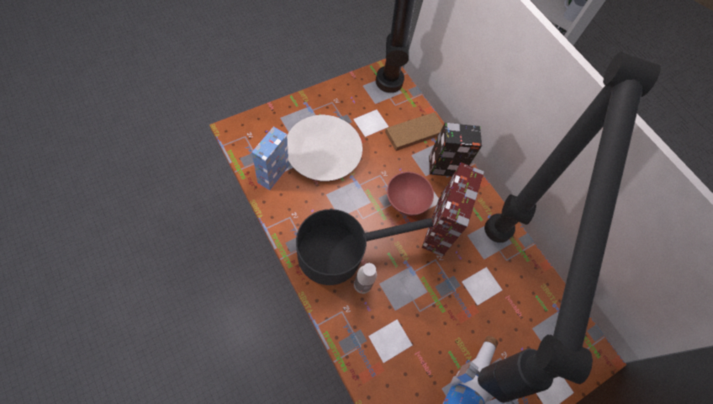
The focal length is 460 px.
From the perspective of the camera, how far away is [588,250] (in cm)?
73.6

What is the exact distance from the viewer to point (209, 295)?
1.819 m

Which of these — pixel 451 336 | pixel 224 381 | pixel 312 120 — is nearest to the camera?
pixel 451 336

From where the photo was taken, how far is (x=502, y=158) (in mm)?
1347

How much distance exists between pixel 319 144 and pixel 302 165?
9.1cm

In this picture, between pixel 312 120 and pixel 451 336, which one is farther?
pixel 312 120

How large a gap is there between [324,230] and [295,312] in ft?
2.432

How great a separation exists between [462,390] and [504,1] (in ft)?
2.927

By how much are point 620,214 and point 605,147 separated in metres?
0.370

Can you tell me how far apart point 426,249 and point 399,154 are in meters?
0.299

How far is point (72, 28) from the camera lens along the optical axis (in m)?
2.329

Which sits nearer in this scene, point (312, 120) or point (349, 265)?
point (349, 265)

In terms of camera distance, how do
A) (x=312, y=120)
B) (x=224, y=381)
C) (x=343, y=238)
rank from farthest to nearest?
(x=224, y=381)
(x=312, y=120)
(x=343, y=238)

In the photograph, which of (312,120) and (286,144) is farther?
(312,120)

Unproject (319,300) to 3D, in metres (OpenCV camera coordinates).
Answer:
(-0.092, 0.241, 1.125)

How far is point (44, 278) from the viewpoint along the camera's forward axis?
178.2 cm

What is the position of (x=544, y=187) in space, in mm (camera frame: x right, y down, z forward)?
(420, -33, 1021)

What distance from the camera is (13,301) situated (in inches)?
68.21

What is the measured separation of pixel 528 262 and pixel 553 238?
0.130 m

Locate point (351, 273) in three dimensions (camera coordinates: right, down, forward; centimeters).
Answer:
(-1.1, 17.7, 112.2)

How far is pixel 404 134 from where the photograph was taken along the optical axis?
134.2 cm

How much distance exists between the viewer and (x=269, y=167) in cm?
114.5

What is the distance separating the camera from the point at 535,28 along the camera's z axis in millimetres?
1043
